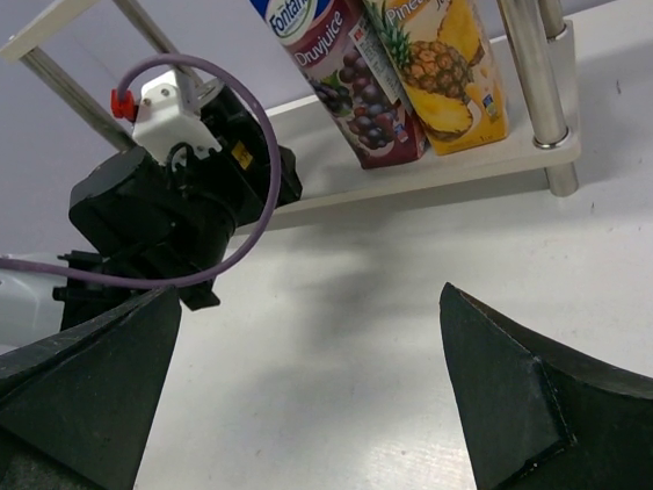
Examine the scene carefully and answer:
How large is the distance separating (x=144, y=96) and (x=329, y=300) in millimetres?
271

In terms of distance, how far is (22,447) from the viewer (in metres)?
0.074

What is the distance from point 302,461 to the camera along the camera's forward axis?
0.404 m

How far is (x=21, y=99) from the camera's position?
0.789 m

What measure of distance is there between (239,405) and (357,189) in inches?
10.21

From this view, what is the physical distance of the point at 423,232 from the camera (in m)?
0.488

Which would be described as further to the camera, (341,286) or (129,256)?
(341,286)

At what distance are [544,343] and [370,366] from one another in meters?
0.343

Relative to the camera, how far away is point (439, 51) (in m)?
0.356

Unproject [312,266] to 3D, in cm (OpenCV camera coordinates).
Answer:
(-1.7, 2.6, 54.7)

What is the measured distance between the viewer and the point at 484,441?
107 mm

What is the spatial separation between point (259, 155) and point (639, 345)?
0.338 metres

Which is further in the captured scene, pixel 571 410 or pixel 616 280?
pixel 616 280

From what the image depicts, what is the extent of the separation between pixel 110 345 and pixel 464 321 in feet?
0.288

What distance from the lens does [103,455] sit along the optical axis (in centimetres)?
10.0

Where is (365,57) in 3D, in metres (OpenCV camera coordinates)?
(0.033, -0.159, 0.386)

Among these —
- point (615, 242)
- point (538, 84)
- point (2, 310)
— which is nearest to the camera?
point (2, 310)

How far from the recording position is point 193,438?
1.591 feet

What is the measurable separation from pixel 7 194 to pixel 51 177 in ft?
0.272

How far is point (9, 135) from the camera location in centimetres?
77.2

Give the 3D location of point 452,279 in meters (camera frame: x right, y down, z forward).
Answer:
(0.120, 0.033, 0.435)

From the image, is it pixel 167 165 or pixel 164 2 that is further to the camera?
pixel 164 2

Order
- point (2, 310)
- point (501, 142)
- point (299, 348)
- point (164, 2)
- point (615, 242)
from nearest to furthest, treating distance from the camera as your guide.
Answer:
point (2, 310) → point (615, 242) → point (501, 142) → point (299, 348) → point (164, 2)
